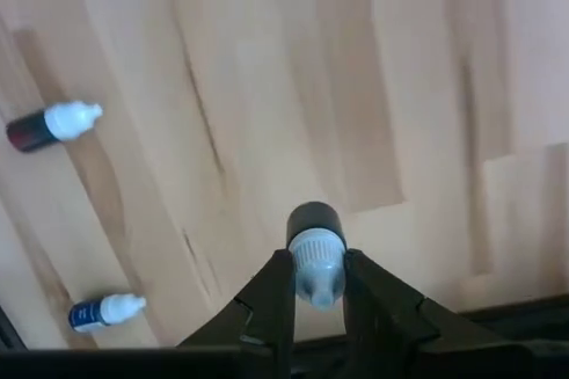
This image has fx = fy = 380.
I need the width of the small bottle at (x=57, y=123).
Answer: 0.7 inches
